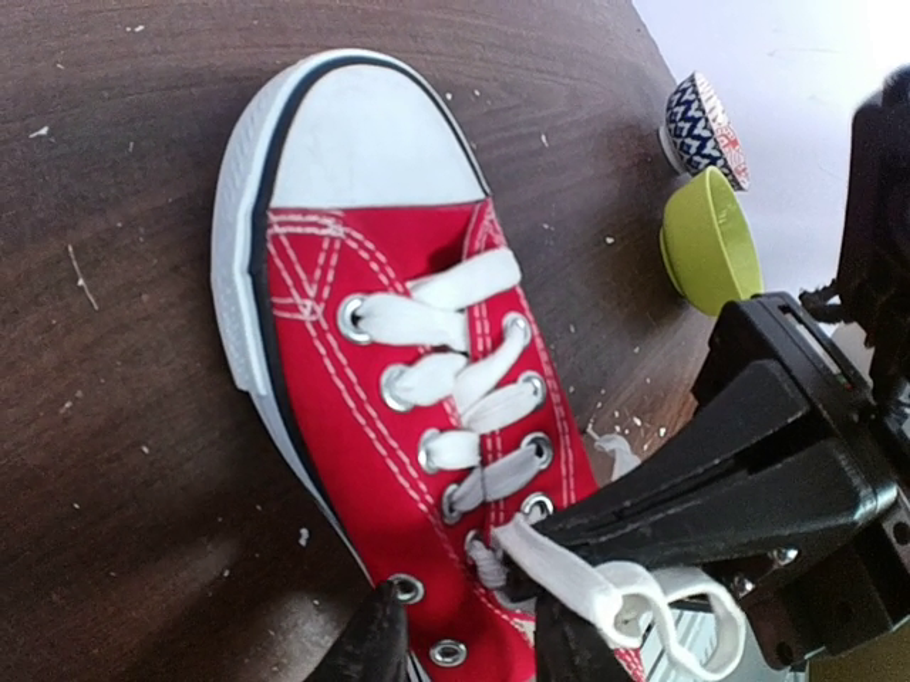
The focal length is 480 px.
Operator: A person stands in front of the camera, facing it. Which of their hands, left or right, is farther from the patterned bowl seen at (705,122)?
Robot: right
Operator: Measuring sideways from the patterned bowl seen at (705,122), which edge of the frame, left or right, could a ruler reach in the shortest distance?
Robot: right
